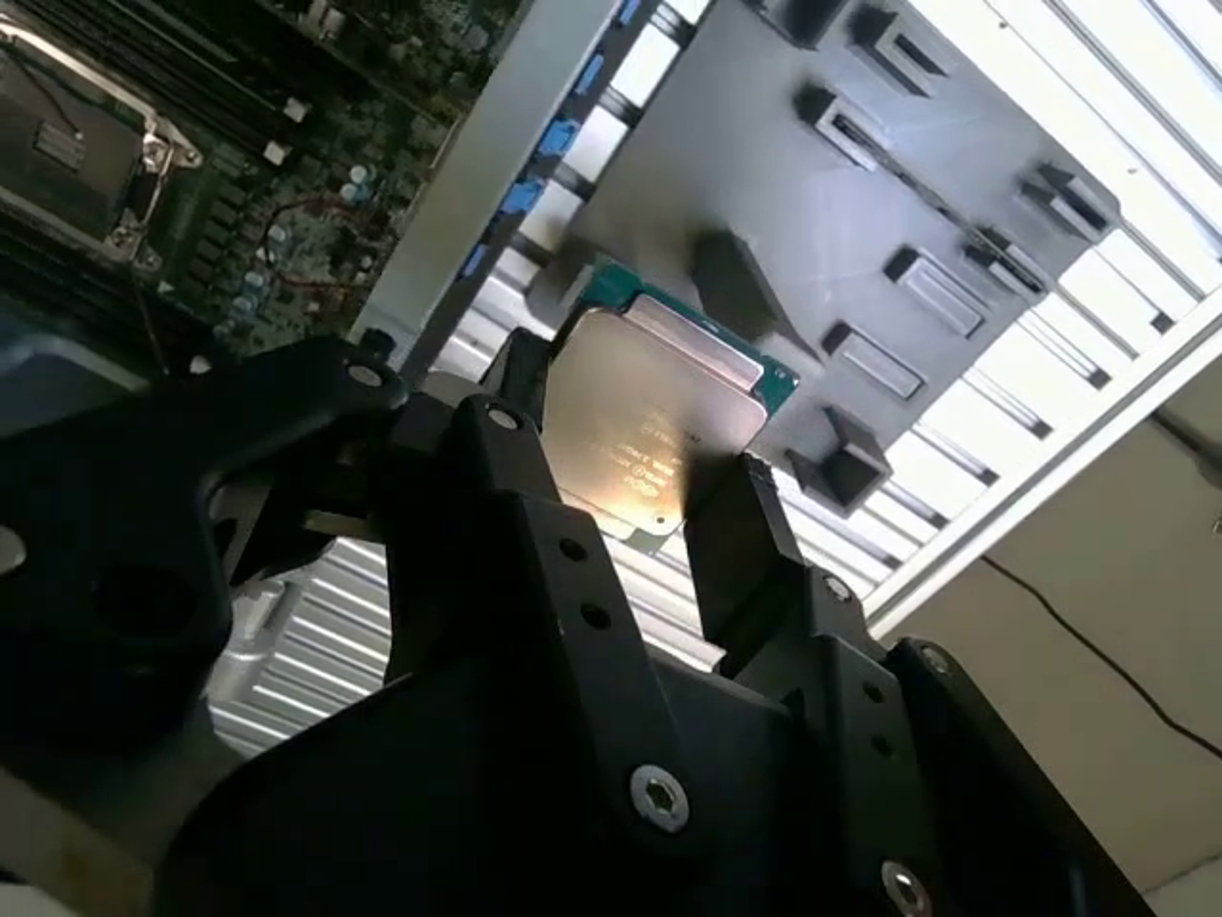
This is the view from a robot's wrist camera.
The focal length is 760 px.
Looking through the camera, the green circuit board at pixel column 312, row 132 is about 32 centimetres away.
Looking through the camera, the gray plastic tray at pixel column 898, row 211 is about 36 centimetres away.
